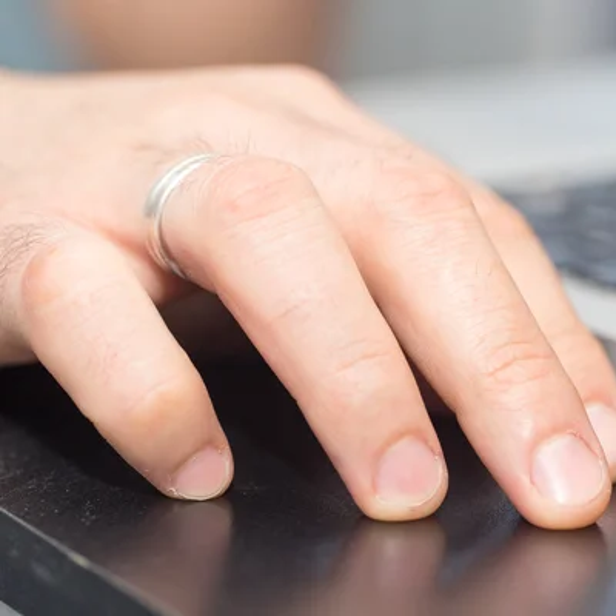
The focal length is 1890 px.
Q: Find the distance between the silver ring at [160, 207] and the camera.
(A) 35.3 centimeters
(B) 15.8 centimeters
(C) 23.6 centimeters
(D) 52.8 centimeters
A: A
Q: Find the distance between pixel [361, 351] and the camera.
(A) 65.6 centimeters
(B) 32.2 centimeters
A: B
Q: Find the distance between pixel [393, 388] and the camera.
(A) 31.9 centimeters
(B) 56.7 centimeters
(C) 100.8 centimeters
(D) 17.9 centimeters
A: A
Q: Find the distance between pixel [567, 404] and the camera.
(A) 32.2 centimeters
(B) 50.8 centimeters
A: A
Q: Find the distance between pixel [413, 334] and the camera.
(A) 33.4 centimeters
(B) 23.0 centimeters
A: A
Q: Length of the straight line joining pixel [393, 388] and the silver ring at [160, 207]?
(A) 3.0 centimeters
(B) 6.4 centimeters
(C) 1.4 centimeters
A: B
